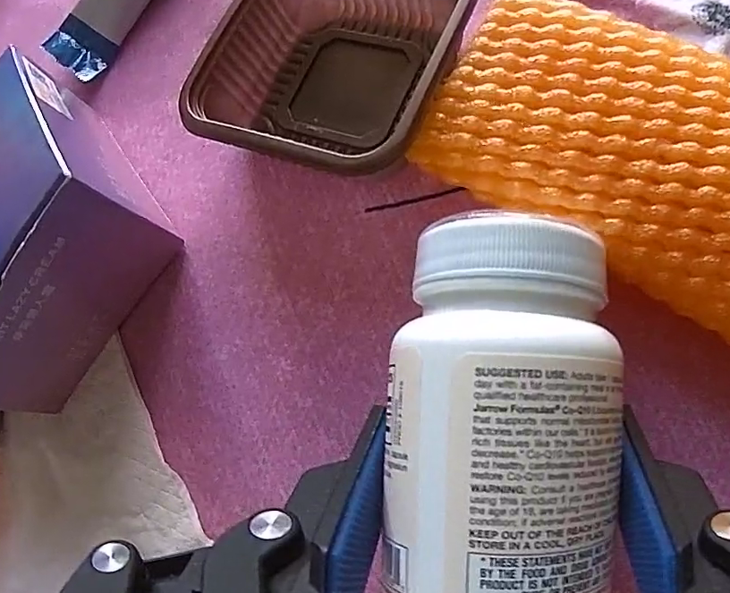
| depth reading for pixel (265, 120) | 160 mm. |
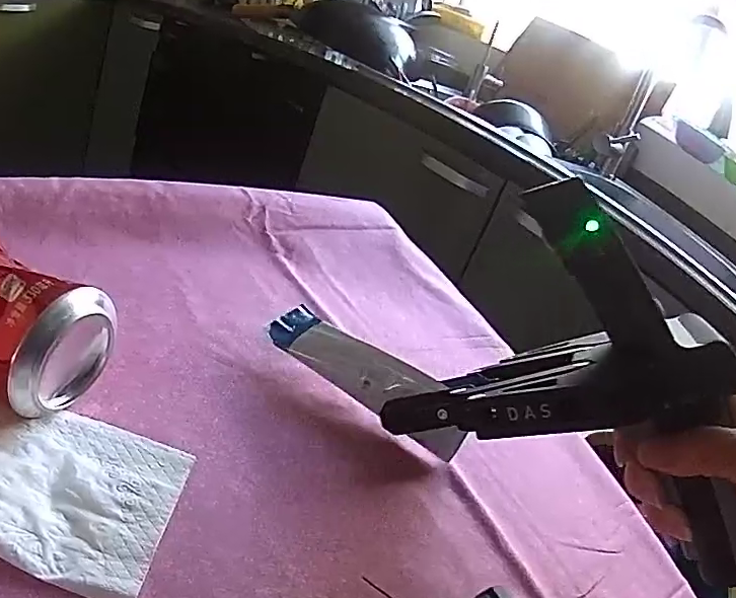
| depth reading for pixel (118, 248) | 396 mm. |
